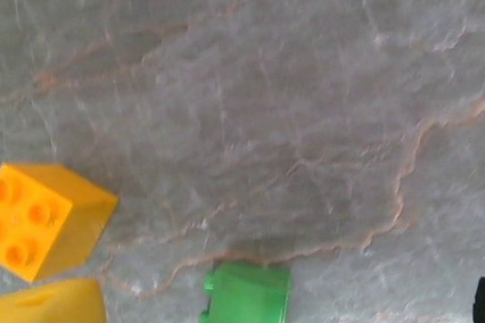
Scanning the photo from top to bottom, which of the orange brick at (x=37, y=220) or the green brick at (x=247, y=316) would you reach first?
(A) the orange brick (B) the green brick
A
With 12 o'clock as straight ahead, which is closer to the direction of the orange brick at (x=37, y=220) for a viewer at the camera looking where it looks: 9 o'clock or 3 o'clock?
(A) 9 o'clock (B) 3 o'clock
A
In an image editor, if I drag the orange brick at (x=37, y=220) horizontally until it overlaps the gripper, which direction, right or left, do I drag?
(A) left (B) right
B
